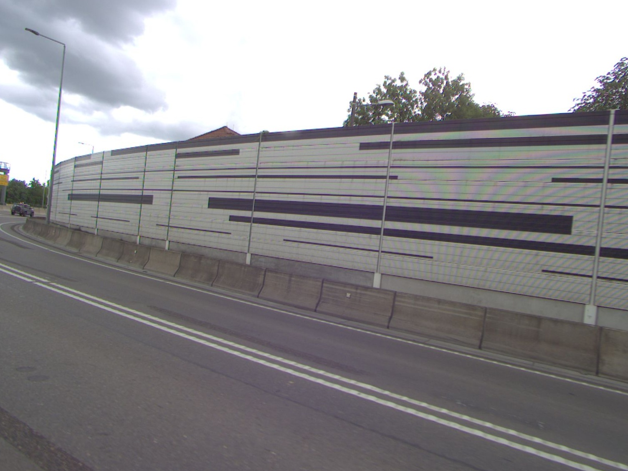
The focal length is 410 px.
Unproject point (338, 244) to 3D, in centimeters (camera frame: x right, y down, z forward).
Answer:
(73, 27, 1210)

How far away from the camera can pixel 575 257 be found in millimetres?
8701

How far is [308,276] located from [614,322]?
779cm

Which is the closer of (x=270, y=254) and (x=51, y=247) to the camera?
(x=270, y=254)

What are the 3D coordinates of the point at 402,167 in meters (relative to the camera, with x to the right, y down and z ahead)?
(2.39, -1.76, 11.07)

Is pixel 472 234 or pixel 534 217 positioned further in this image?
pixel 472 234

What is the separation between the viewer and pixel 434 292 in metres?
10.4

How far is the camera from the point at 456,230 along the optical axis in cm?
1021

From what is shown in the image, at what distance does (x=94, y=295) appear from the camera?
8.73 m

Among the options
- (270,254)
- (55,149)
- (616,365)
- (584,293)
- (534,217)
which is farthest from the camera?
(55,149)

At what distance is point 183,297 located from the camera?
10.0 meters

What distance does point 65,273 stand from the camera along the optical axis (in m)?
11.5

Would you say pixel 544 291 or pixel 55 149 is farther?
pixel 55 149

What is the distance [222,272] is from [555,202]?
9230mm

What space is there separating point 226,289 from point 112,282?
3.04 metres

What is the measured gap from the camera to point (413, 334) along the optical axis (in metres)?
8.94

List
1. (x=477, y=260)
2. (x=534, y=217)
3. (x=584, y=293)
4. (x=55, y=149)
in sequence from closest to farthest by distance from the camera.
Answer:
1. (x=584, y=293)
2. (x=534, y=217)
3. (x=477, y=260)
4. (x=55, y=149)

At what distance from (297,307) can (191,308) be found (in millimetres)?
2948

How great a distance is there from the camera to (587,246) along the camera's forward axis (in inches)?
339

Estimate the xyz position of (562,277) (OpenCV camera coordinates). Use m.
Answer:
(5.46, 0.89, 8.84)

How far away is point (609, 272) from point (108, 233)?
21164mm

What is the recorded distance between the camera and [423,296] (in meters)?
9.16

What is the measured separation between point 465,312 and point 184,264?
9391mm
